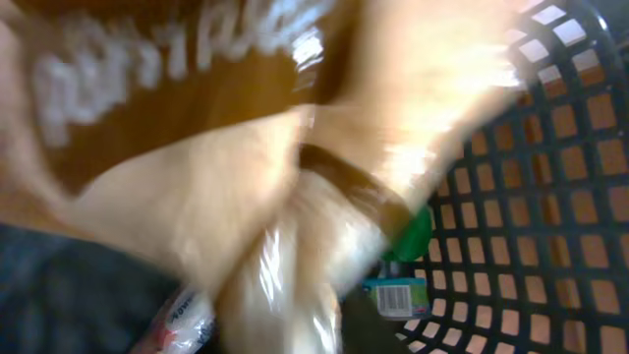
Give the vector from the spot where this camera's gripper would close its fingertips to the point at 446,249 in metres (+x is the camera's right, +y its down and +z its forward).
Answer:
(0.139, 0.042, 0.241)

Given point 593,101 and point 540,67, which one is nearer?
point 593,101

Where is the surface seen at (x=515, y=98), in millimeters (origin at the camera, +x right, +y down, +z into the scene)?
(173, -68, 273)

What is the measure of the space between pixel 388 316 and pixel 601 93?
0.24m

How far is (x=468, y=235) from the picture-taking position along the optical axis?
31.8cm

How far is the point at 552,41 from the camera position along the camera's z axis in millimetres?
235

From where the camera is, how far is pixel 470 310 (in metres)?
0.31

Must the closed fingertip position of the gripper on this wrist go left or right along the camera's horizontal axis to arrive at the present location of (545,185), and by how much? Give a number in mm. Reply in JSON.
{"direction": "right", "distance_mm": 191}

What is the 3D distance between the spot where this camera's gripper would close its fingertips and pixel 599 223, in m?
0.25

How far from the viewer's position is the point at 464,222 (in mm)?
321

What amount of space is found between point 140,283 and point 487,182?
1.005 ft

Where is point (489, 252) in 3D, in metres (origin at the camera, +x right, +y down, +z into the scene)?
(0.166, 0.071, 0.302)

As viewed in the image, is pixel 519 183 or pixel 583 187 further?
pixel 519 183

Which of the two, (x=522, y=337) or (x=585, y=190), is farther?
(x=522, y=337)

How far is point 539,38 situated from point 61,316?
380 mm

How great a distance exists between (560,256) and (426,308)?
117mm

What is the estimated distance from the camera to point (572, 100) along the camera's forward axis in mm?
244

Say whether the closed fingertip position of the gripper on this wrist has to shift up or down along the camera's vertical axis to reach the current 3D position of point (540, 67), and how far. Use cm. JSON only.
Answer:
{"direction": "up", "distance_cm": 12.3}

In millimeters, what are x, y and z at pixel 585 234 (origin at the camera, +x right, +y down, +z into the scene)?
(206, 43, 241)

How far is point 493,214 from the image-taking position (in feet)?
0.97

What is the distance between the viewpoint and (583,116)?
0.786 ft

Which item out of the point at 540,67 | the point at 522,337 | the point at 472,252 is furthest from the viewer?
the point at 472,252

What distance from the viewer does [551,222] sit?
25.9 cm

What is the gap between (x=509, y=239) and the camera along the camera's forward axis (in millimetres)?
287

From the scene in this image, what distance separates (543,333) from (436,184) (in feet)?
0.52

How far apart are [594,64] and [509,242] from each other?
0.15m

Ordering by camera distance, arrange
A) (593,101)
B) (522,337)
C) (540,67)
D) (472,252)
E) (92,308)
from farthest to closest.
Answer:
(472,252) > (522,337) > (540,67) > (593,101) > (92,308)
